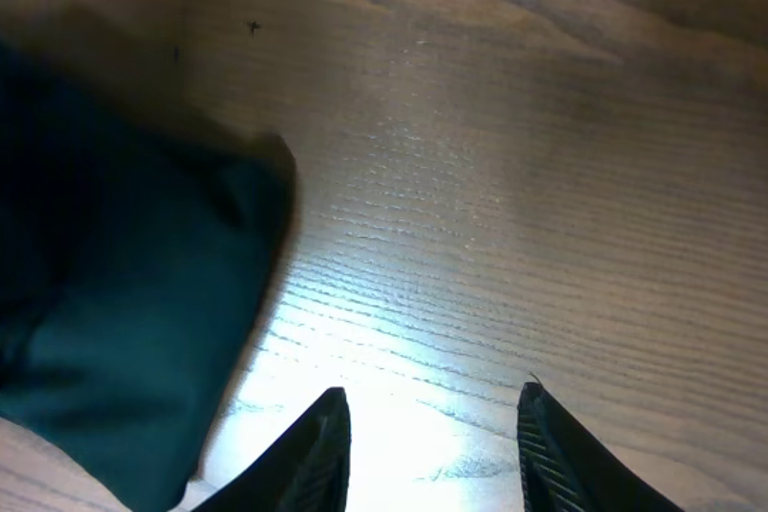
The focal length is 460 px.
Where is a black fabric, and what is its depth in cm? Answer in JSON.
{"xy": [131, 220], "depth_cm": 20.4}
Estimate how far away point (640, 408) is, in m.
0.212
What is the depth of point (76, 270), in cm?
20.7
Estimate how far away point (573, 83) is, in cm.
19.9
